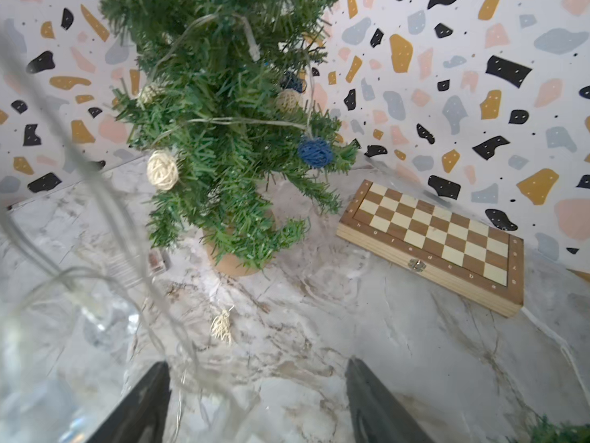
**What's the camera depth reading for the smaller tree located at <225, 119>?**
20.1 cm

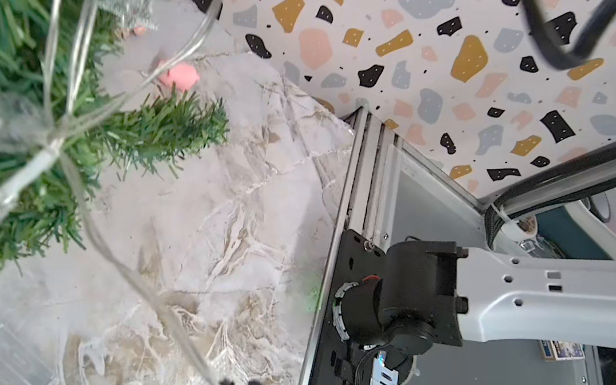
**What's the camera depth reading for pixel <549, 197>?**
64.3 cm

